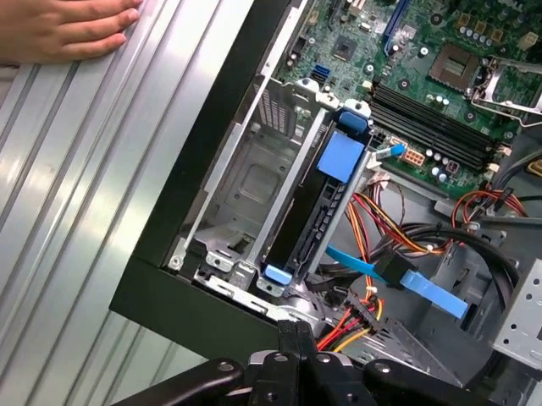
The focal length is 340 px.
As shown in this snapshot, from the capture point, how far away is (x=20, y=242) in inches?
14.64

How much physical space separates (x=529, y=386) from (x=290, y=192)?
0.615 feet

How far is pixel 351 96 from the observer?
34.1cm

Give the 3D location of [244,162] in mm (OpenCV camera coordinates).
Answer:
(-29, -48, 359)

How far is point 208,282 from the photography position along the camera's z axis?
19.7cm

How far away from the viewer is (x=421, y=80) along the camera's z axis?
33.9 cm

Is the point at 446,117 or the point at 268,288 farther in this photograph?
the point at 446,117

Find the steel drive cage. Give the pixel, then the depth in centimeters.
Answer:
[245,181], 35.9 centimeters

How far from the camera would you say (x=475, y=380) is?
0.717ft

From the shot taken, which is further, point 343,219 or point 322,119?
point 343,219

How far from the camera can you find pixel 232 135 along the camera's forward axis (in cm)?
19.7

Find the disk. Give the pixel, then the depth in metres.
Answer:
(316, 216), 0.210 metres

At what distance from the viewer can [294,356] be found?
0.118 metres

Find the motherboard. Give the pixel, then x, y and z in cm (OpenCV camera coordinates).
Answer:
(424, 76), at (15.7, -13.4, 33.9)

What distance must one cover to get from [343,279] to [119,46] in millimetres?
342

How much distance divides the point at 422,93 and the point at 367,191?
114 mm

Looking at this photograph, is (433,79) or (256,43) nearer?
(256,43)

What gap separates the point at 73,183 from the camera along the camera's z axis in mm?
370

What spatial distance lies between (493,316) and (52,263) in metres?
0.429

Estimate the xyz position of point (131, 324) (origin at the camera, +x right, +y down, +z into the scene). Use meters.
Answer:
(-0.156, 0.131, 0.371)
